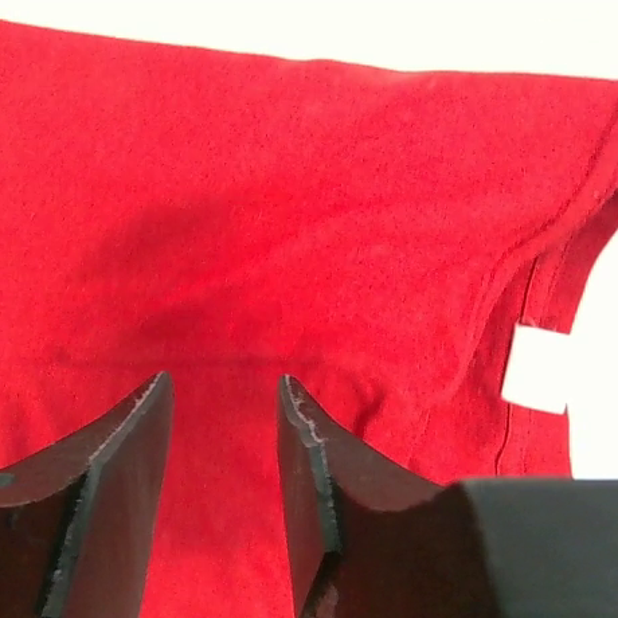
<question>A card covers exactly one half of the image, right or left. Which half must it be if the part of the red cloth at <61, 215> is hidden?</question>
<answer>left</answer>
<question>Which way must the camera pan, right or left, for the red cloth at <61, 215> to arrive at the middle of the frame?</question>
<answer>left</answer>
